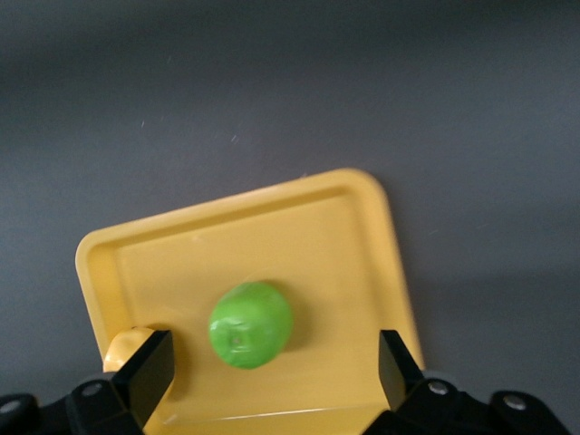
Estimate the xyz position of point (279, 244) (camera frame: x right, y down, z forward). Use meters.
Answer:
(-0.013, 0.025, 0.349)

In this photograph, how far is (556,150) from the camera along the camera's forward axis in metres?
0.30

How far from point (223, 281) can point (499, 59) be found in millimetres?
330

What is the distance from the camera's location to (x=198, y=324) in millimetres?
376

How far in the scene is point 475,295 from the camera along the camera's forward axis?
32.7 centimetres

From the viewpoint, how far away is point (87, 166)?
0.38 metres

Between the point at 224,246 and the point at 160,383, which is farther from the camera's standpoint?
the point at 224,246

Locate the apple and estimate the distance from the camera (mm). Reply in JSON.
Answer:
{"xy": [252, 325], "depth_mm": 290}

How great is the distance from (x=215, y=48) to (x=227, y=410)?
380 mm

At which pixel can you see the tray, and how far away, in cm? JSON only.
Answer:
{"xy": [272, 227], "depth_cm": 34.9}

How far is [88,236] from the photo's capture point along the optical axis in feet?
1.20

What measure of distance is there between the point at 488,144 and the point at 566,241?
111mm

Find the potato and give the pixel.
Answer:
[127,350]

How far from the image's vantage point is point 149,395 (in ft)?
0.42

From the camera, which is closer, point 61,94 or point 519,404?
point 519,404

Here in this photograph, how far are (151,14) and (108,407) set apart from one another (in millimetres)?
372

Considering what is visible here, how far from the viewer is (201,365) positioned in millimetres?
381

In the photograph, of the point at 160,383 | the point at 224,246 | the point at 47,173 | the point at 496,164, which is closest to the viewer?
the point at 160,383

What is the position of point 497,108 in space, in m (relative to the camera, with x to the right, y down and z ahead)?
(0.180, -0.097, 0.305)

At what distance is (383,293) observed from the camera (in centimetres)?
32.5
